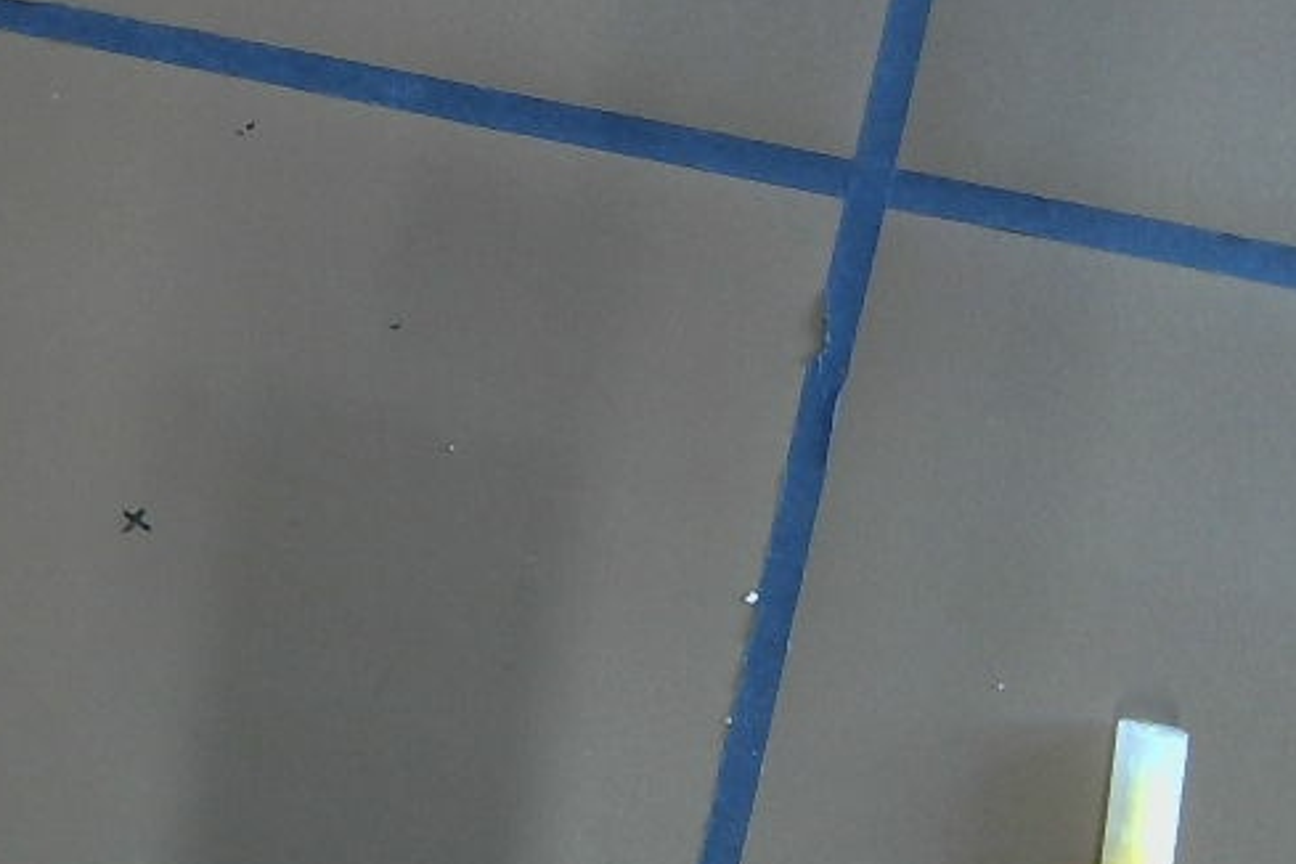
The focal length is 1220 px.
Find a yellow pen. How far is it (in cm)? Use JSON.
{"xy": [1148, 756], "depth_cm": 29.7}
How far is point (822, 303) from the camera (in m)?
0.31
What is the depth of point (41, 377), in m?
0.32
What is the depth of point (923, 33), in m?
0.31
